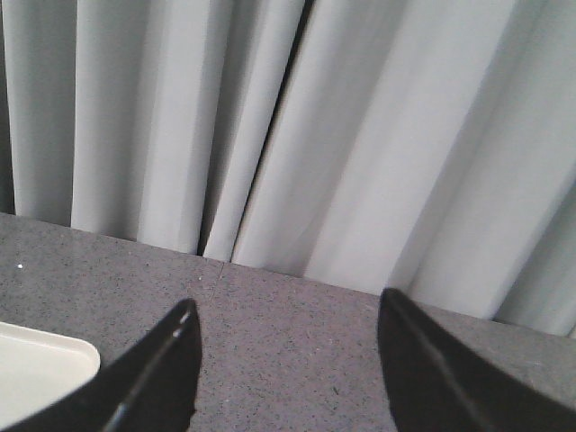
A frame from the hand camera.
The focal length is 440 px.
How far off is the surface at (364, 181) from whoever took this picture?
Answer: 62.3 centimeters.
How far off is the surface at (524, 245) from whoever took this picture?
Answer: 62.7 centimeters.
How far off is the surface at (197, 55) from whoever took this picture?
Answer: 51.4 centimeters.
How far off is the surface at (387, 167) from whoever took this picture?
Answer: 60.1 centimeters.
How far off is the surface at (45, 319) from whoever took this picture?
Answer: 49.8 centimeters.
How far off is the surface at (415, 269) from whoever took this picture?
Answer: 69.1 centimeters.
